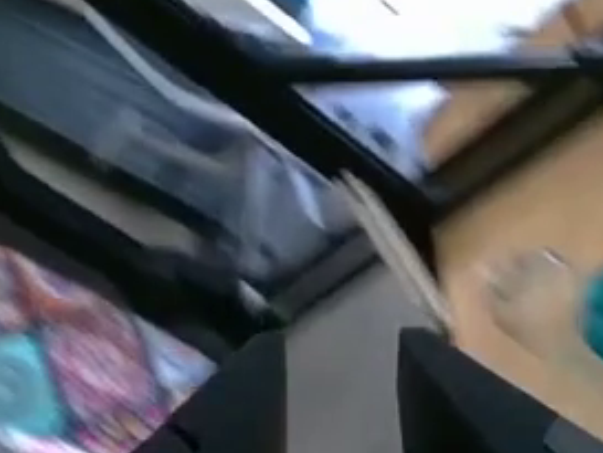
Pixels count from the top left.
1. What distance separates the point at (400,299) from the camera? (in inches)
Approximately 26.8 inches.
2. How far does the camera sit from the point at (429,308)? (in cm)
That's 61.5 centimetres.
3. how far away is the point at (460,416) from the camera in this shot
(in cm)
Maybe 7.7 centimetres.
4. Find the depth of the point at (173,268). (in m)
Looks like 0.762 metres.
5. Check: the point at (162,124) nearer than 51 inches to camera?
No.
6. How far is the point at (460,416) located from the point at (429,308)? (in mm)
roughly 548 millimetres
